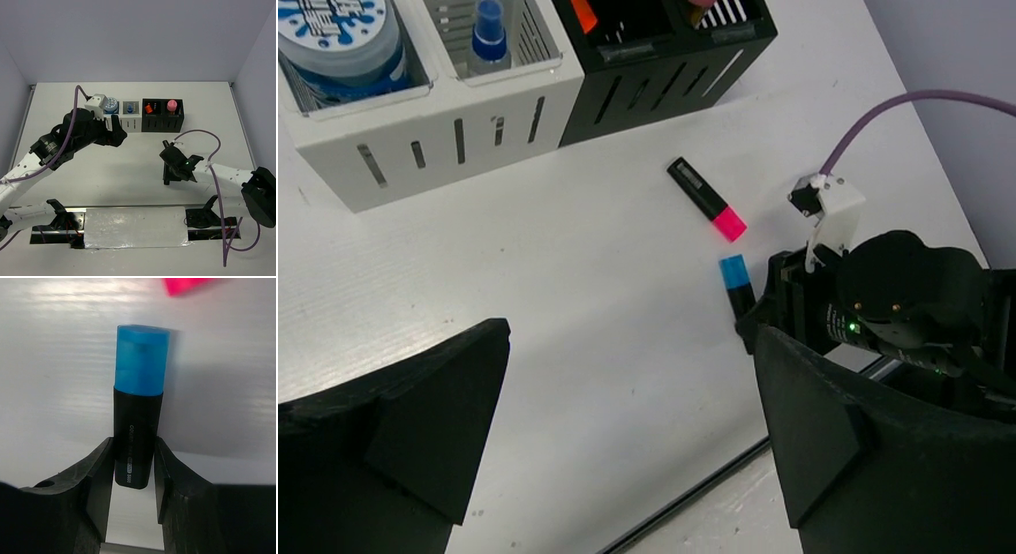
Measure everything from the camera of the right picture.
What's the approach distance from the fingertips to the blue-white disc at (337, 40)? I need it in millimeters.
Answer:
166 mm
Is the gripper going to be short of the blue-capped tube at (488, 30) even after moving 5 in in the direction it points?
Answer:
Yes
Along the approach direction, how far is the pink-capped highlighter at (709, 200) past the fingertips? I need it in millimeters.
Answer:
285 mm
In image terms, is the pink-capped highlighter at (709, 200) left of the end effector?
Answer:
No
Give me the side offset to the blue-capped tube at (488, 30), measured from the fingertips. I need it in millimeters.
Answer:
99 mm to the left
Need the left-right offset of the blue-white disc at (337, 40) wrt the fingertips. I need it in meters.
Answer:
0.160 m to the left
